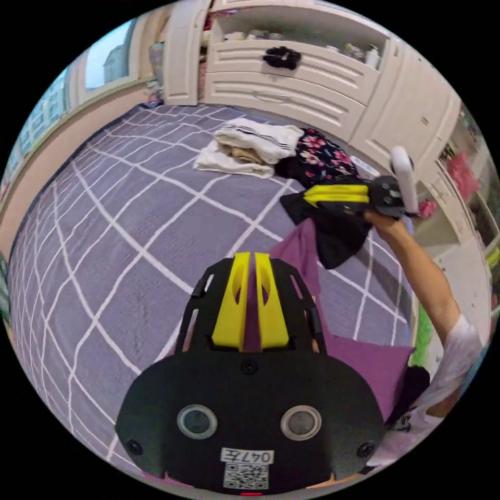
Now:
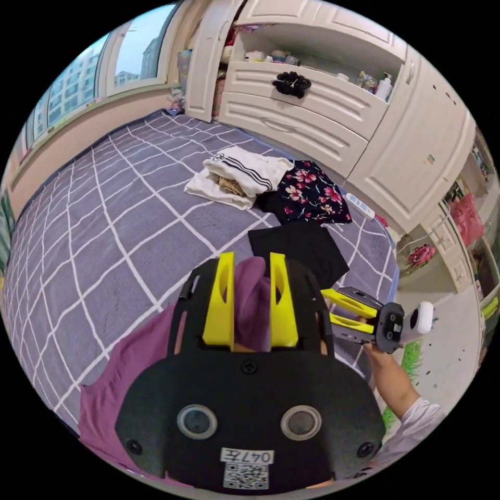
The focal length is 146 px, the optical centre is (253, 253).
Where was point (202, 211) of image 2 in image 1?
[223, 184]
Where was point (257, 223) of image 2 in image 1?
[283, 190]
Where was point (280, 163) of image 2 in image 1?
[289, 130]
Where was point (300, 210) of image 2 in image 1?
[319, 173]
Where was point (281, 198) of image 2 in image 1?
[300, 163]
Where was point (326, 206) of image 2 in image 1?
[341, 168]
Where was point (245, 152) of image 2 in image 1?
[252, 121]
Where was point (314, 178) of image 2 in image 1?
[323, 143]
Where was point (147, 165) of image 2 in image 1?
[139, 155]
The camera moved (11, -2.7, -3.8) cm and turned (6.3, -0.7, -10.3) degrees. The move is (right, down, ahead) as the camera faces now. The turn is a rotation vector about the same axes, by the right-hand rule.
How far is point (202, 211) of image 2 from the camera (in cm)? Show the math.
In image 1: (223, 184)
Lens distortion: too large to triangulate
Depth ~ 42.9 cm
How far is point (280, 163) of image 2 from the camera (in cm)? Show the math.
In image 1: (289, 130)
Lens distortion: too large to triangulate
Depth ~ 50.3 cm
